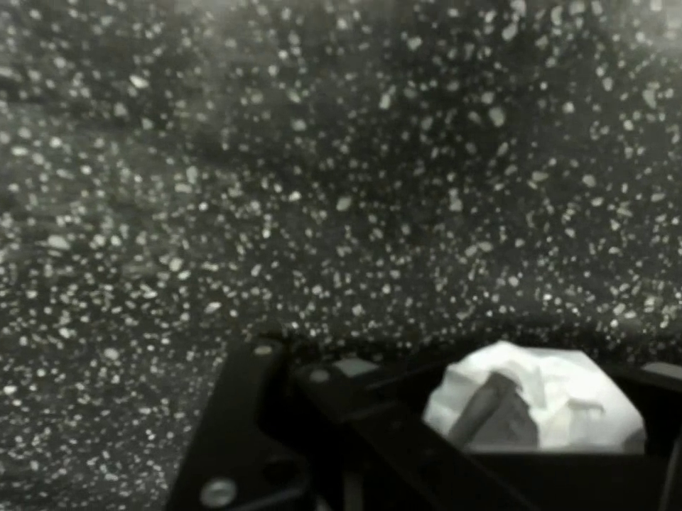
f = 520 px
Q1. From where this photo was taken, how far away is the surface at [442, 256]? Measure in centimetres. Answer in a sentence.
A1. The camera is separated from the surface at [442, 256] by 13 cm.

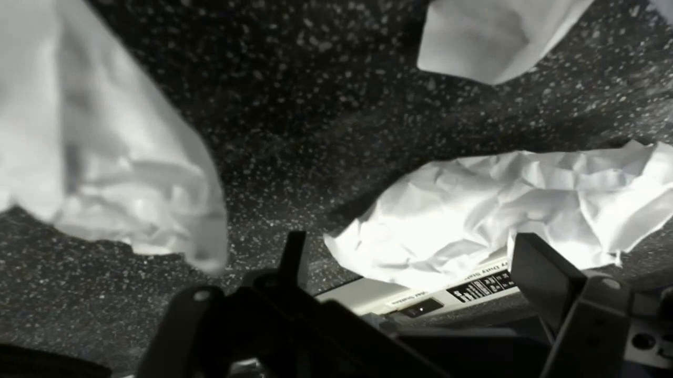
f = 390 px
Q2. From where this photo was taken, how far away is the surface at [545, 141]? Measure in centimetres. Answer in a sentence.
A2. The camera is separated from the surface at [545, 141] by 18 cm.

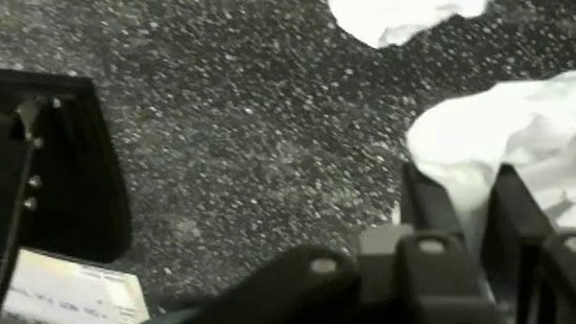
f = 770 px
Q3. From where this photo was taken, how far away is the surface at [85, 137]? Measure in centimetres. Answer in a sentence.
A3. The camera is separated from the surface at [85, 137] by 49 cm.

